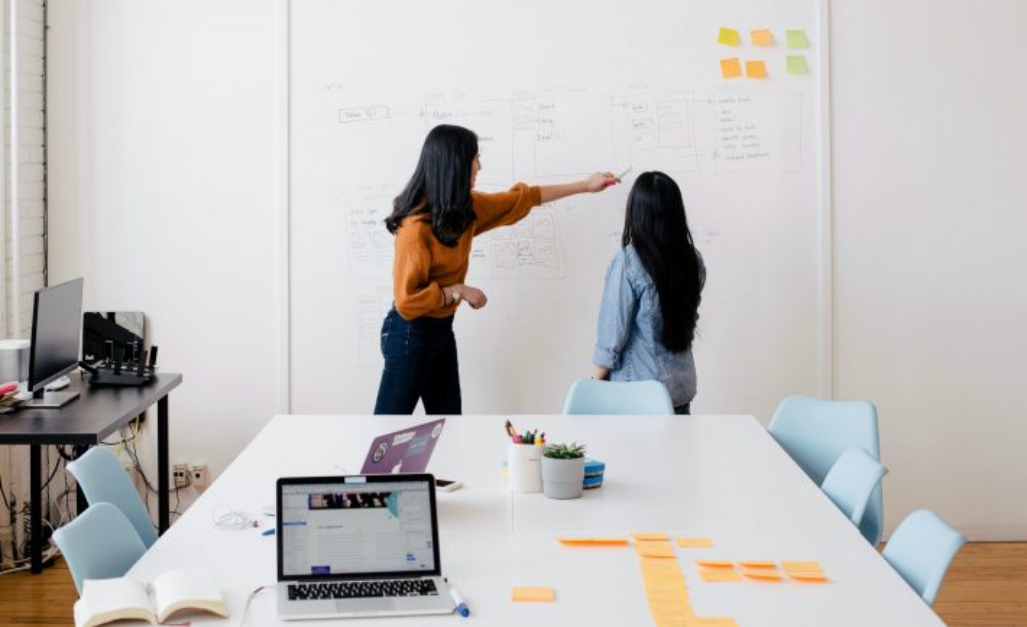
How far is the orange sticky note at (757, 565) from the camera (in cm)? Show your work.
Edges: (738, 564), (776, 566)
Actual span across the line of sight ~ 8.0 cm
Span in the image = sqrt((776 - 738)**2 + (566 - 564)**2) = 38 px
Focal length ~ 1220 px
Depth = focal length * actual span / span in the image = 1220 * 8.0 / 38 = 256.8 cm
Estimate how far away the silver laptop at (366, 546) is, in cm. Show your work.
Edges: (275, 589), (453, 589)
Actual span across the line of sight ~ 35.9 cm
Span in the image = 453 - 275 = 178 px
Depth = focal length * actual span / span in the image = 1220 * 35.9 / 178 = 246.1 cm
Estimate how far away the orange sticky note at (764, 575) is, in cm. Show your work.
Edges: (742, 575), (780, 574)
Actual span across the line of sight ~ 7.8 cm
Span in the image = sqrt((780 - 742)**2 + (575 - 574)**2) = 38 px
Depth = focal length * actual span / span in the image = 1220 * 7.8 / 38 = 250.4 cm
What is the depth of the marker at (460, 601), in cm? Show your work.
Edges: (451, 588), (466, 618)
Actual span across the line of sight ~ 6.3 cm
Span in the image = sqrt((466 - 451)**2 + (618 - 588)**2) = 34 px
Depth = focal length * actual span / span in the image = 1220 * 6.3 / 34 = 226.1 cm
